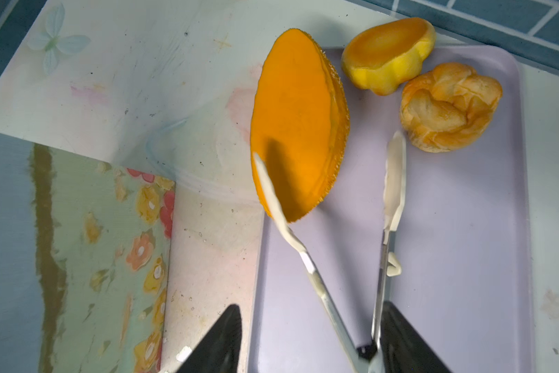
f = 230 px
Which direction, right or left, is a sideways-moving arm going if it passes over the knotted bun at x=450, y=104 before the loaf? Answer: Left
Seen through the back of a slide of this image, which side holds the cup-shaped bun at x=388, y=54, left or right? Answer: Left
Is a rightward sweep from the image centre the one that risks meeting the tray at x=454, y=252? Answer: Yes
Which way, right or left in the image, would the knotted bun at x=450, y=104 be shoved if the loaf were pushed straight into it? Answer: Right
